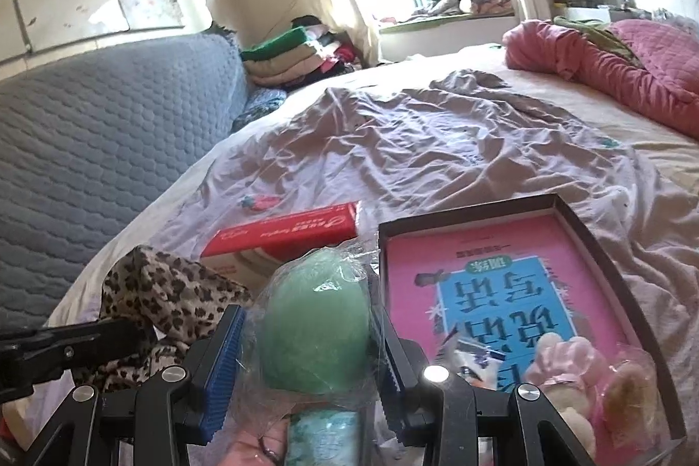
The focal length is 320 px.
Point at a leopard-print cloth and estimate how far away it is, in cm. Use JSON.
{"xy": [172, 295], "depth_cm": 14.5}
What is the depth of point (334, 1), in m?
2.139
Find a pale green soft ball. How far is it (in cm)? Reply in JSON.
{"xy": [312, 341], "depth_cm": 9.4}
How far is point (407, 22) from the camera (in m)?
2.390
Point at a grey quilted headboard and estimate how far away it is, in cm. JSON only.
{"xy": [55, 155], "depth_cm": 58.7}
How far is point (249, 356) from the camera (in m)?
0.103
